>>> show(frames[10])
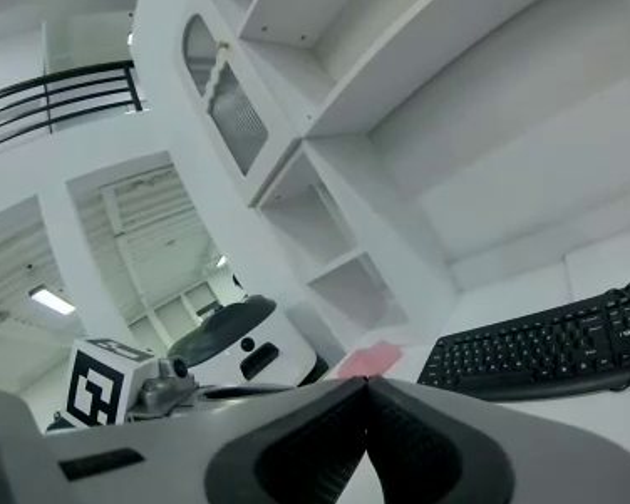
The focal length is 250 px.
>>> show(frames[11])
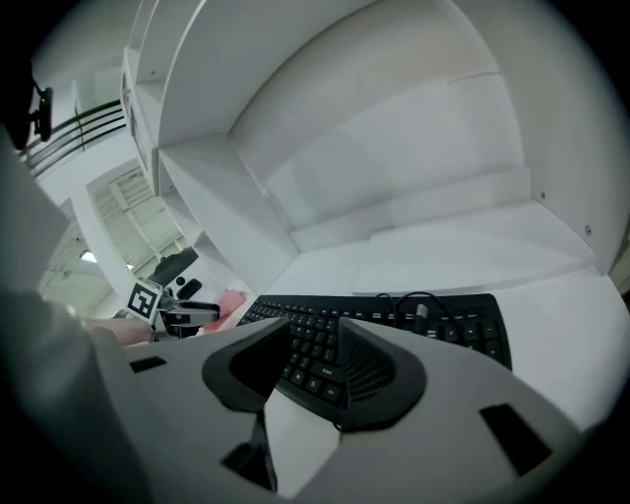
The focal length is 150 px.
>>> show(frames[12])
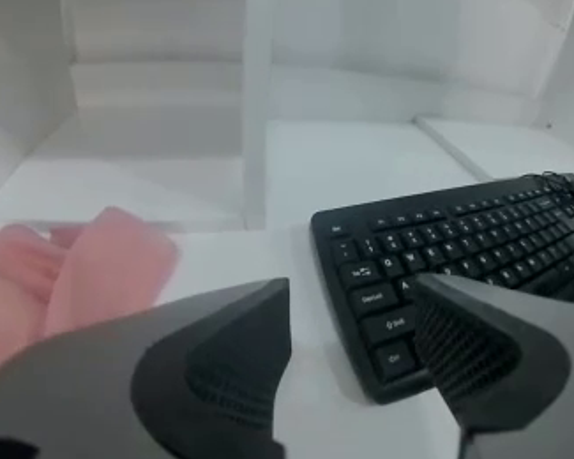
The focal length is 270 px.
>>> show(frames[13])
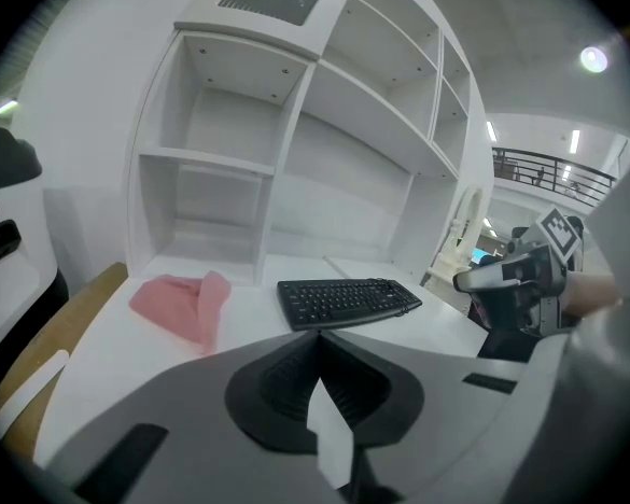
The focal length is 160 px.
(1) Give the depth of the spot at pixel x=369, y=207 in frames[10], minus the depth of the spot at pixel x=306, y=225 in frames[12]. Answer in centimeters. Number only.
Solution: 28.8
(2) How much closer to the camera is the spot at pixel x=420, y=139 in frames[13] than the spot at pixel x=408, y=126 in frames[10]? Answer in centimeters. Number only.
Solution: 16.8
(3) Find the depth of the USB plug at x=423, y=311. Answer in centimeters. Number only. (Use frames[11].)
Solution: 13.0
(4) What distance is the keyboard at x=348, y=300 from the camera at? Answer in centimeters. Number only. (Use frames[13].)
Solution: 36.6
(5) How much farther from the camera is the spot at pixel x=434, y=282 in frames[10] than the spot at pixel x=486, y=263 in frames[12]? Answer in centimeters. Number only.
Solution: 38.2
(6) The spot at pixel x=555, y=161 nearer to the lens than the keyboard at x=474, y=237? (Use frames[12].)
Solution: No.
